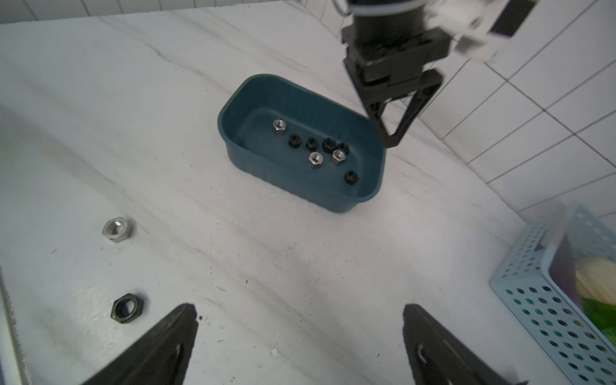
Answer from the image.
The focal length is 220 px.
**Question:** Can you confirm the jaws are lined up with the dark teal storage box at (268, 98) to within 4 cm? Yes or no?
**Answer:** no

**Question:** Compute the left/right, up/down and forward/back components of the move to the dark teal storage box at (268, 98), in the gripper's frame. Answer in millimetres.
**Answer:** left by 61 mm, up by 56 mm, forward by 360 mm

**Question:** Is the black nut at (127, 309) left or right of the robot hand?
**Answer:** left

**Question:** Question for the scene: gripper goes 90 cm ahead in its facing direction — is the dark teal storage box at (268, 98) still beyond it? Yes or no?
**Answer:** no

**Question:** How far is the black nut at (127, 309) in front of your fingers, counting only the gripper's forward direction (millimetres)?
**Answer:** 88 mm

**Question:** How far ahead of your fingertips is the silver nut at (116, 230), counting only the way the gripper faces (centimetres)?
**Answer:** 15.1 cm

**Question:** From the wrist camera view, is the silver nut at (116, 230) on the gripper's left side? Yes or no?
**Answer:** yes

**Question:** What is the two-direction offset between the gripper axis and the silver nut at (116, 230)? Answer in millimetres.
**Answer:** left by 224 mm, down by 67 mm

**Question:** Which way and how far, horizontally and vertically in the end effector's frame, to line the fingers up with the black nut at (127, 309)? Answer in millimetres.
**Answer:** left by 183 mm, down by 116 mm

